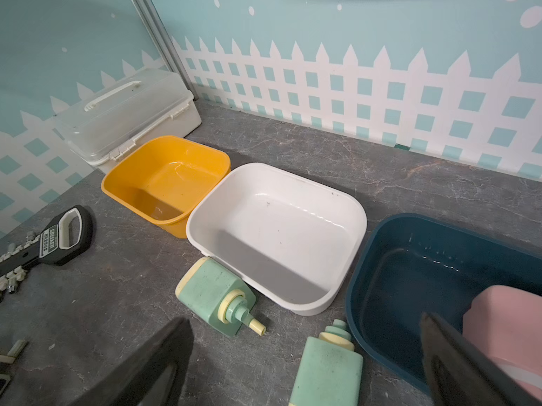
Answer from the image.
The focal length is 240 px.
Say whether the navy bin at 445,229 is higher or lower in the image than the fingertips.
higher

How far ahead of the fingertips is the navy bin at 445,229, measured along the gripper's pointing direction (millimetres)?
180 millimetres

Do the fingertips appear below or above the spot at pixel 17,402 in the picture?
above

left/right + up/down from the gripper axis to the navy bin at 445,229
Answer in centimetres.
17.0 centimetres right, then 6.8 centimetres down

